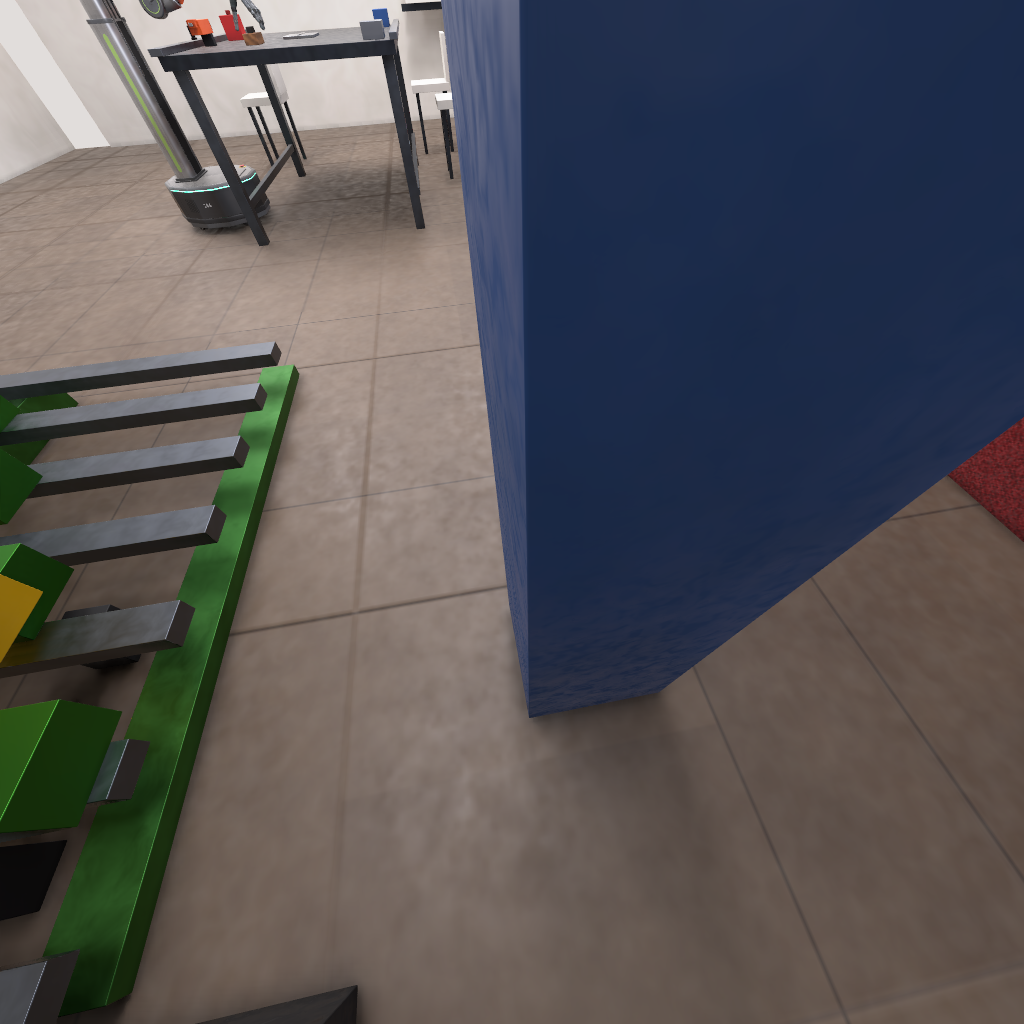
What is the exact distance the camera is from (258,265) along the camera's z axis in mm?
2361

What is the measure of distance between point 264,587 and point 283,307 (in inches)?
66.92

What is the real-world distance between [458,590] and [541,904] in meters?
0.628

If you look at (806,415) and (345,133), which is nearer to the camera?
(806,415)

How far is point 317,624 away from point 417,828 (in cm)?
51.8

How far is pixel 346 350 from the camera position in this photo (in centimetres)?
175.1

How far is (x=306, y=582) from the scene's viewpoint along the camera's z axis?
1059mm

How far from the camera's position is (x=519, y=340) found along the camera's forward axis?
0.472 ft

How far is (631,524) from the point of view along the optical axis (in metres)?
0.246

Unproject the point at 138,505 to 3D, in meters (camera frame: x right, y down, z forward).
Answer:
(-1.223, -0.021, 1.247)

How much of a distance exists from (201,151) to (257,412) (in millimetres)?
5344

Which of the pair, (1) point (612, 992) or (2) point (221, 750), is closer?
(1) point (612, 992)

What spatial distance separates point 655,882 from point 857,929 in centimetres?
32.7

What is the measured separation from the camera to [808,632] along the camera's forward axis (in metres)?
0.927

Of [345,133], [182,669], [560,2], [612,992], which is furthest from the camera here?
[345,133]

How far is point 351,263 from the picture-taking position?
232.5 centimetres

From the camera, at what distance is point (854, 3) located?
0.084 meters

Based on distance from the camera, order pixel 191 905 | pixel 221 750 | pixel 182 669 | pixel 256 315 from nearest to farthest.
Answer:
pixel 191 905, pixel 221 750, pixel 182 669, pixel 256 315

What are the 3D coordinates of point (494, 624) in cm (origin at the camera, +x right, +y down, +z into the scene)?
(-4.4, 28.6, 96.8)

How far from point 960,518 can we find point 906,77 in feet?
5.143

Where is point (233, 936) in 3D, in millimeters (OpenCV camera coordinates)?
(-483, 736, 661)

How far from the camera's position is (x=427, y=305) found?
1974 mm

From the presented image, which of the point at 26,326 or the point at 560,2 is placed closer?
the point at 560,2
